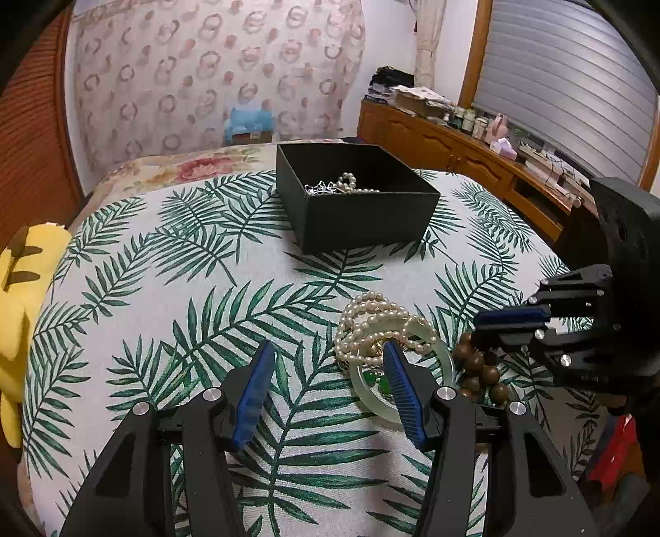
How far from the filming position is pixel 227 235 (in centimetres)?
21.9

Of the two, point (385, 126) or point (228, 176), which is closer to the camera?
point (228, 176)

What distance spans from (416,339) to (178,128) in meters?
2.108

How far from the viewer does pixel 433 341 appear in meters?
0.157

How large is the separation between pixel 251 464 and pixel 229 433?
0.062 m

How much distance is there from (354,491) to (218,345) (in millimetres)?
118

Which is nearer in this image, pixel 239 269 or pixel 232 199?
pixel 239 269

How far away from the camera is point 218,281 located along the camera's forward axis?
18.1cm

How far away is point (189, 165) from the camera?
964 millimetres

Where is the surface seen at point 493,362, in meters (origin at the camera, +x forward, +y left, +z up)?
(0.146, -0.117, -0.058)

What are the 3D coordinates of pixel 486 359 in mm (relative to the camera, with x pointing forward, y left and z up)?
(146, -109, -54)

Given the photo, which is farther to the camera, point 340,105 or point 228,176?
point 340,105

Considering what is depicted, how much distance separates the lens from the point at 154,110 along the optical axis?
47.55 inches

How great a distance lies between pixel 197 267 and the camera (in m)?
0.188

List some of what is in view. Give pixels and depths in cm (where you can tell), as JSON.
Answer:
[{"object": "grey slatted blind", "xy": [565, 83]}, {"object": "black box", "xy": [359, 207], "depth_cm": 19.1}, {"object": "wooden sideboard", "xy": [454, 145], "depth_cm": 124.1}, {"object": "wall", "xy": [388, 38]}, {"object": "floral spread", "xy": [182, 169], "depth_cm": 93.5}, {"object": "pearls", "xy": [378, 322], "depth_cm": 16.2}]

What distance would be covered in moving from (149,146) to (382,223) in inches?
82.65

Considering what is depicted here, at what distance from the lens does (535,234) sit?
0.327 meters

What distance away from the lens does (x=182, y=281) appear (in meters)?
0.176
